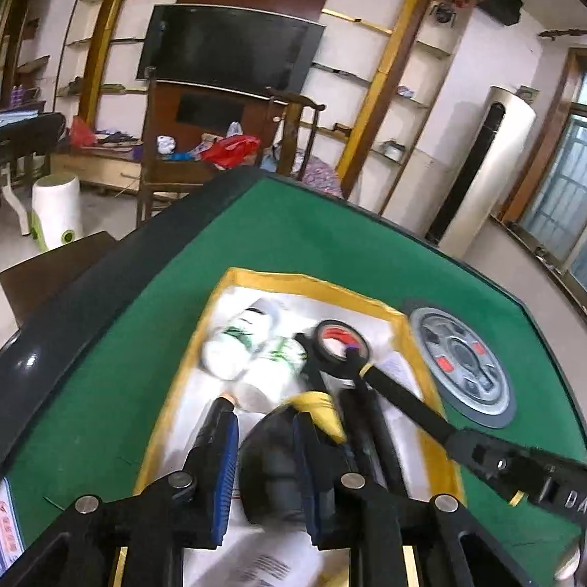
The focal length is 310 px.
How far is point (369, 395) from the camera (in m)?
0.23
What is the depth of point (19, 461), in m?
0.14
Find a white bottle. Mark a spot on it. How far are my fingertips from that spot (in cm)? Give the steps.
Where the fingertips would meet: pixel (263, 421), depth: about 13.1 cm
White bottle: pixel (227, 352), depth: about 21.5 cm
Forward = object depth - fingertip depth = 21.5 - 13.1 = 8.4 cm
Right of the fingertips: about -2.5 cm
Down from the fingertips: about -2.6 cm
Total distance = sqrt(forward^2 + right^2 + down^2) = sqrt(8.4^2 + (-2.5)^2 + (-2.6)^2) = 9.1 cm
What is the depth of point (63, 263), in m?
0.69
